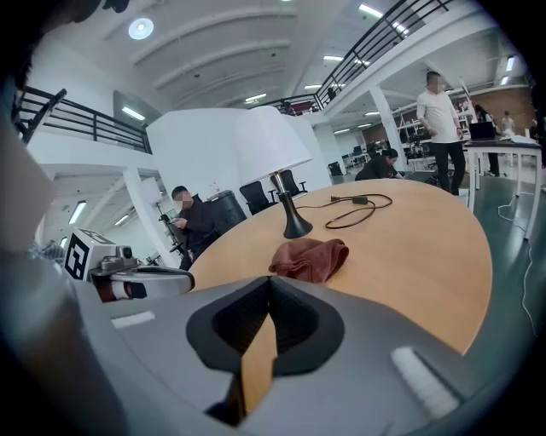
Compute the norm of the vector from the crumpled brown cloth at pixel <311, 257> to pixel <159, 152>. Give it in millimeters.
3785 mm
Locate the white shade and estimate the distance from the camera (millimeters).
<268, 142>, 249 mm
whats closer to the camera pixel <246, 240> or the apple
Can't see any apple
